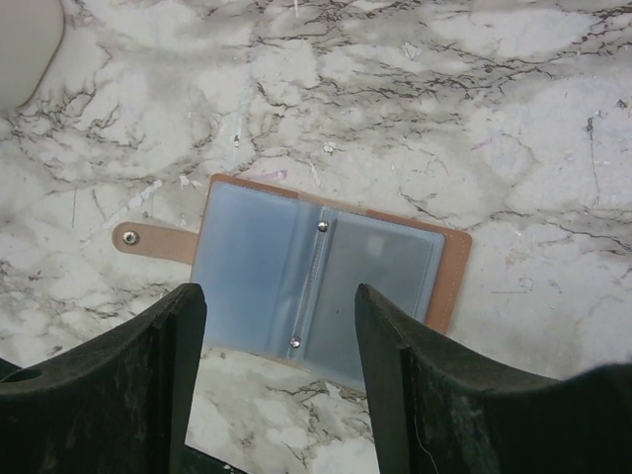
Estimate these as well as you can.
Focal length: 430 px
farther target (the spot at pixel x=42, y=355, the spot at pixel x=288, y=278): the spot at pixel x=42, y=355
farther from viewpoint the spot at pixel x=48, y=189 vs the spot at pixel x=282, y=172: the spot at pixel x=48, y=189
the spot at pixel x=407, y=147 range from camera: 24.2 centimeters
viewer distance to the spot at pixel x=312, y=261: 24.9 centimeters
the spot at pixel x=526, y=248 depth from viewpoint: 22.7 centimeters
point-to-point distance the spot at pixel x=407, y=147–the spot at pixel x=48, y=189: 26.5 centimeters
